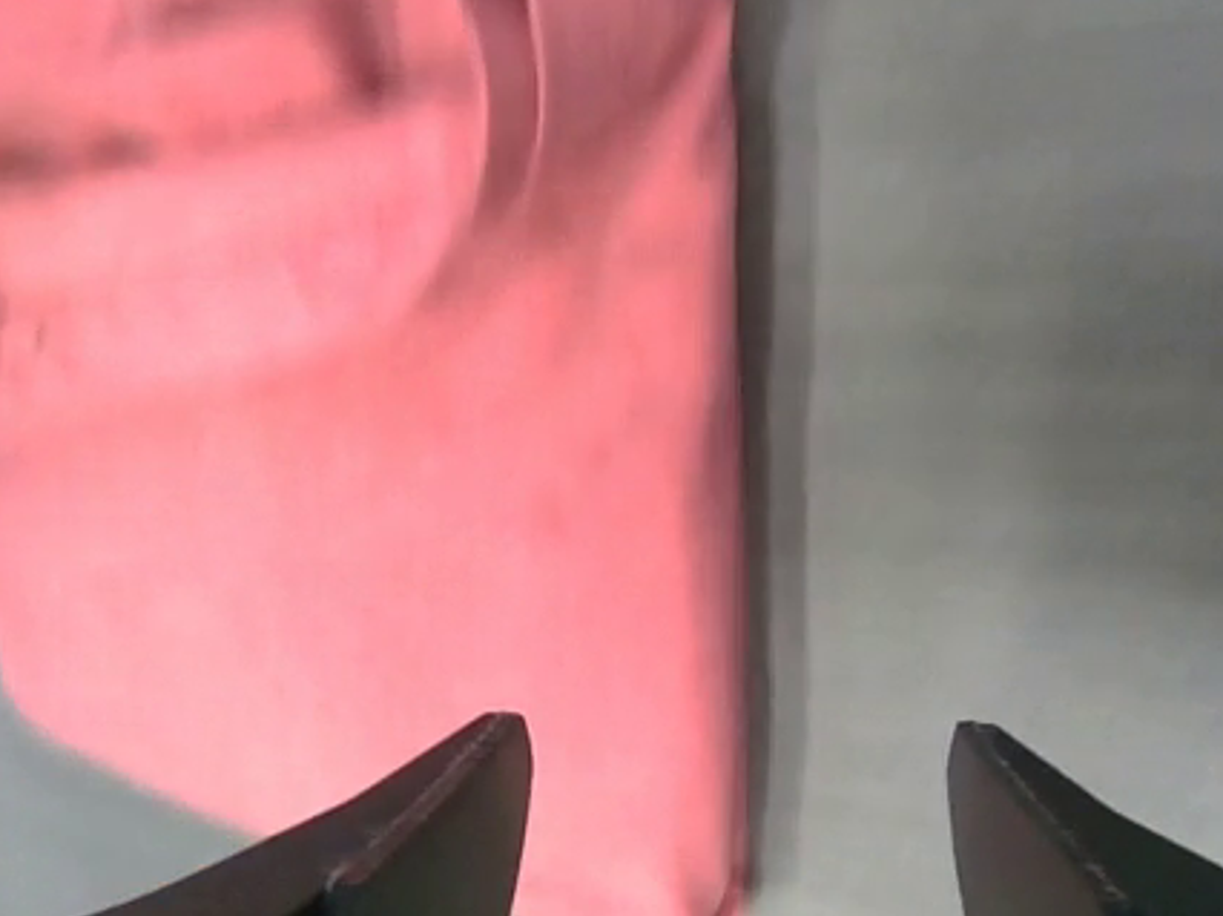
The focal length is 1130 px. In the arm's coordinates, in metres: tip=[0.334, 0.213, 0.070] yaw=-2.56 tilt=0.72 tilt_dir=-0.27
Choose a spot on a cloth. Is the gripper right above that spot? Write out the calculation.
Cloth: pixel (300, 239)
Going straight down, the gripper lands at: (899, 612)
Gap right in the image ≈ -0.100 m
Gap up in the image ≈ 0.061 m
Image right, in the arm's axes = (cos(yaw), sin(yaw)) = (cos(-2.56), sin(-2.56)) = (-0.836, -0.549)
Image up, in the arm's axes = (-sin(yaw), cos(yaw)) = (0.549, -0.836)
Move = gap right × image right + gap up × image up = -0.100 × (-0.836, -0.549) + 0.061 × (0.549, -0.836) = (0.117, 0.004) m
New position = tip + move = (0.334, 0.213) + (0.117, 0.004) = (0.451, 0.217) m
Length of the move = √(0.117² + 0.004²) = 0.117 m
Lined up (within 0.02 m)? 0.117 ≥ 0.02, so no
